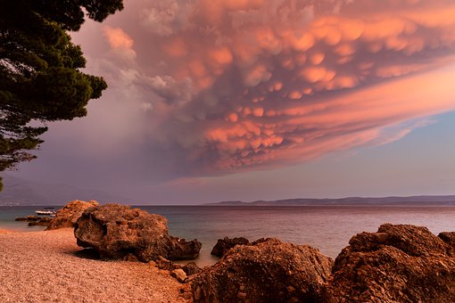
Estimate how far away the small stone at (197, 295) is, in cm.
617.6
